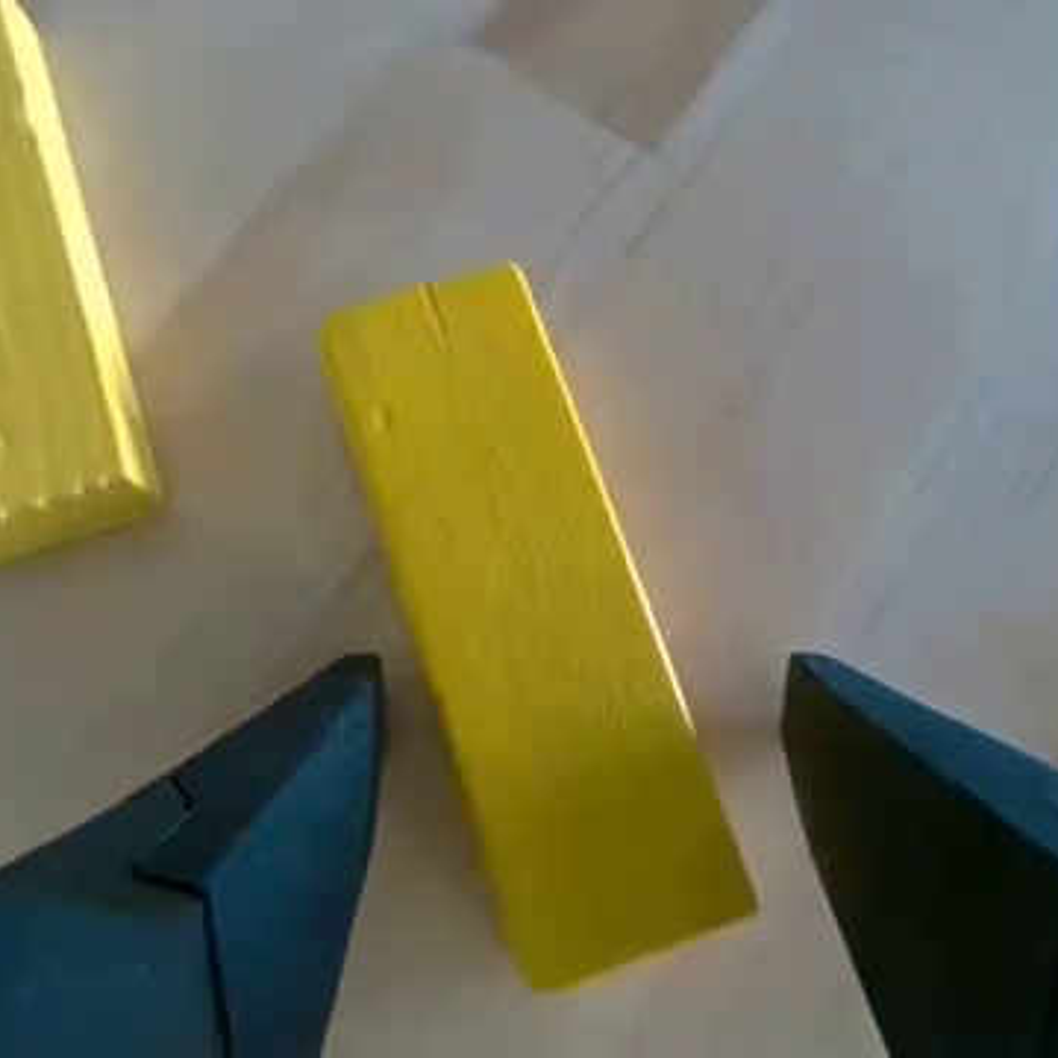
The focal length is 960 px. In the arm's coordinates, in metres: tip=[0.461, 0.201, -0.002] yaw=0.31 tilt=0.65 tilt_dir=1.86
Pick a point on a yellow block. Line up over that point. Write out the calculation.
Yellow block: pixel (530, 739)
Spot straight below the gripper: (596, 696)
Gap right in the image ~ -0.008 m
Gap up in the image ~ -0.006 m
Image right, in the arm's axes = (cos(yaw), sin(yaw)) = (cos(0.31), sin(0.31)) = (0.952, 0.305)
Image up, in the arm's axes = (-sin(yaw), cos(yaw)) = (-0.305, 0.952)
Move = gap right * image right + gap up * image up = -0.008 * (0.952, 0.305) + (-0.006) * (-0.305, 0.952) = (-0.006, -0.008) m
New position = tip + move = (0.461, 0.201) + (-0.006, -0.008) = (0.455, 0.193) m
Distance to move = sqrt((-0.006)**2 + (-0.008)**2) = 0.010 m
Lined up before the move (within 0.02 m)? 0.010 < 0.02, so yes
